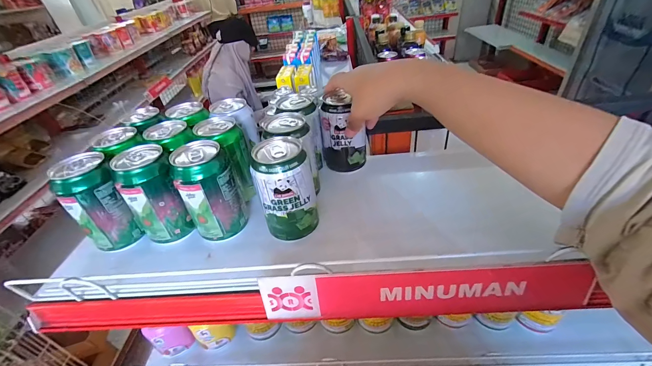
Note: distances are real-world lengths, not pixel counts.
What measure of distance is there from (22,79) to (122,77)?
2.600 ft

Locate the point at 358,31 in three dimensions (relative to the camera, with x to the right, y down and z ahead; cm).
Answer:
(12.6, -58.2, 112.9)

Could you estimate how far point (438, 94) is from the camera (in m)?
0.293

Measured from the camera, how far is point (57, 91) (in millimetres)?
1250

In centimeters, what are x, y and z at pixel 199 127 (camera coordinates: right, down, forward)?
(-16.1, -7.1, 37.5)

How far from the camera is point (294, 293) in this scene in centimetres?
29.7

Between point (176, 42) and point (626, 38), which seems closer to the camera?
point (626, 38)

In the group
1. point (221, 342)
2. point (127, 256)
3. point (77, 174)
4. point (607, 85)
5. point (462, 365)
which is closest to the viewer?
point (77, 174)

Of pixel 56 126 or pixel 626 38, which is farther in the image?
pixel 56 126

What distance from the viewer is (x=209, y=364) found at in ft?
1.584

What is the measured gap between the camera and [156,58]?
2.103m

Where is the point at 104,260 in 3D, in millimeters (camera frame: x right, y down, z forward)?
(-274, 95, 362)

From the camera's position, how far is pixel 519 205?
33.7 cm

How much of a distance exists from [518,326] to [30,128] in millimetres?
1890

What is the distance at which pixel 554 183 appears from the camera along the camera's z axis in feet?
0.811

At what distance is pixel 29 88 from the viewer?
3.722ft

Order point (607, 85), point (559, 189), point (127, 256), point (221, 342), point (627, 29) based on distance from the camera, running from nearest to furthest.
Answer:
point (559, 189), point (127, 256), point (221, 342), point (627, 29), point (607, 85)

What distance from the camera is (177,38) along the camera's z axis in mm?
2419

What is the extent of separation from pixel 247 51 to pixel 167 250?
5.048 ft

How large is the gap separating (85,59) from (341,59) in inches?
47.94

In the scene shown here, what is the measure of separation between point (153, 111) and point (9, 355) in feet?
2.986

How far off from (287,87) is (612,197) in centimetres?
65.0
